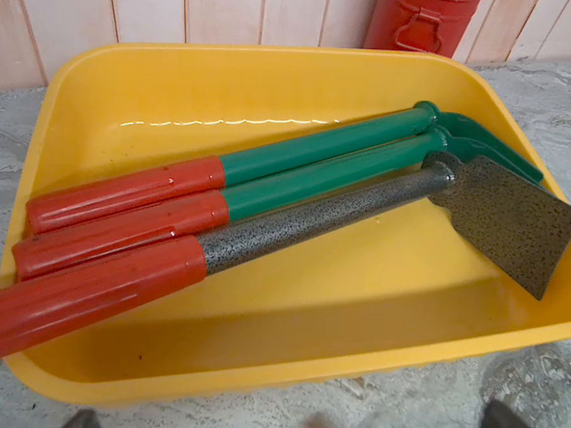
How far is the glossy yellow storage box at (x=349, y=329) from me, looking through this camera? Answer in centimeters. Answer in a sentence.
In camera coordinates, the glossy yellow storage box at (x=349, y=329) has a depth of 30.1 cm.

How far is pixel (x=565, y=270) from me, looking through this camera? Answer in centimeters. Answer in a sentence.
In camera coordinates, pixel (x=565, y=270) has a depth of 29.1 cm.

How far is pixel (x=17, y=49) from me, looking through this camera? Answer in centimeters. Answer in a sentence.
In camera coordinates, pixel (x=17, y=49) has a depth of 38.3 cm.

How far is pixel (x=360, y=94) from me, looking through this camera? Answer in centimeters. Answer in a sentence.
In camera coordinates, pixel (x=360, y=94) has a depth of 38.0 cm.

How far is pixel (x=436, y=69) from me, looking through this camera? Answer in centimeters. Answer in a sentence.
In camera coordinates, pixel (x=436, y=69) has a depth of 36.6 cm.

